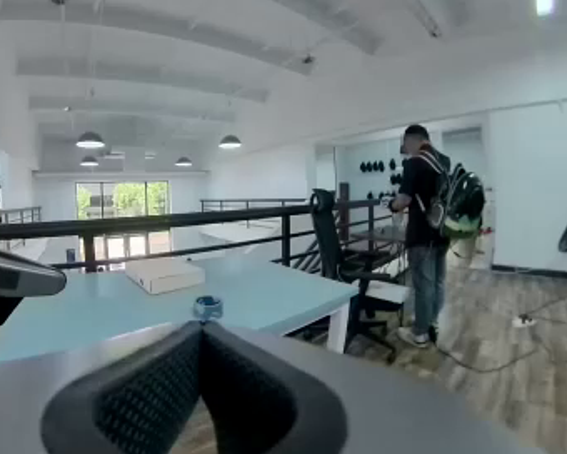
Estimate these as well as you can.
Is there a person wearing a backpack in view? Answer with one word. Yes
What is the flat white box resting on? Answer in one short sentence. The flat white box is on the light blue tabletop.
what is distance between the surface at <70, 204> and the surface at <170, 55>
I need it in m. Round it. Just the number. 4.3
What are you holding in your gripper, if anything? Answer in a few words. Nothing
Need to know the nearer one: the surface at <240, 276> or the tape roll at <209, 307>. tape roll at <209, 307>
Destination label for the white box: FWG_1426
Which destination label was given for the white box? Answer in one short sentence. The destination label for the white box is FWG_1426.
